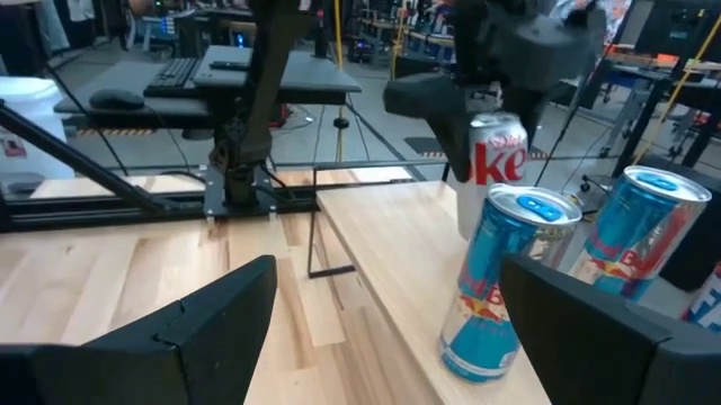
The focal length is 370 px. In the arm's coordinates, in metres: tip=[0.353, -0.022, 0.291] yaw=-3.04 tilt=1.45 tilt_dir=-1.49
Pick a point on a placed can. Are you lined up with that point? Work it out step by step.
Placed can: at (532, 217)
Going straight down, the gripper lands: below the picture
Error right in the picture ≈ 0.087 m
Error up in the picture ≈ 0.084 m
Picture right, in the arm's axes = (cos(yaw), sin(yaw)) = (cos(-3.04), sin(-3.04)) = (-0.995, -0.101)
Picture up, in the arm's axes = (-sin(yaw), cos(yaw)) = (0.101, -0.995)
Move = error right × picture right + error up × picture up = 0.087 × (-0.995, -0.101) + 0.084 × (0.101, -0.995) = (-0.078, -0.092) m
New position = tip + move = (0.353, -0.022) + (-0.078, -0.092) = (0.275, -0.114) m
Length of the move = √((-0.078)² + (-0.092)²) = 0.121 m
Lined up (within 0.02 m)? 0.121 ≥ 0.02, so no
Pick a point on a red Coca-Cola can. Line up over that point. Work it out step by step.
Red Coca-Cola can: at (497, 134)
Going straight down, the gripper lands: below the picture
Error right in the picture ≈ 0.113 m
Error up in the picture ≈ 0.218 m
Picture right, in the arm's axes = (cos(yaw), sin(yaw)) = (cos(-3.04), sin(-3.04)) = (-0.995, -0.101)
Picture up, in the arm's axes = (-sin(yaw), cos(yaw)) = (0.101, -0.995)
Move = error right × picture right + error up × picture up = 0.113 × (-0.995, -0.101) + 0.218 × (0.101, -0.995) = (-0.090, -0.228) m
New position = tip + move = (0.353, -0.022) + (-0.090, -0.228) = (0.263, -0.250) m
Length of the move = √((-0.090)² + (-0.228)²) = 0.245 m
Lined up before moving (within 0.02 m)? 0.245 ≥ 0.02, so no
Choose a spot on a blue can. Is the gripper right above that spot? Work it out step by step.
Blue can: at (702, 314)
Going straight down, the gripper lands: below the picture
Error right in the picture ≈ 0.212 m
Error up in the picture ≈ 0.080 m
Picture right, in the arm's axes = (cos(yaw), sin(yaw)) = (cos(-3.04), sin(-3.04)) = (-0.995, -0.101)
Picture up, in the arm's axes = (-sin(yaw), cos(yaw)) = (0.101, -0.995)
Move = error right × picture right + error up × picture up = 0.212 × (-0.995, -0.101) + 0.080 × (0.101, -0.995) = (-0.203, -0.101) m
New position = tip + move = (0.353, -0.022) + (-0.203, -0.101) = (0.150, -0.123) m
Length of the move = √((-0.203)² + (-0.101)²) = 0.227 m
Lined up (within 0.02 m)? 0.227 ≥ 0.02, so no
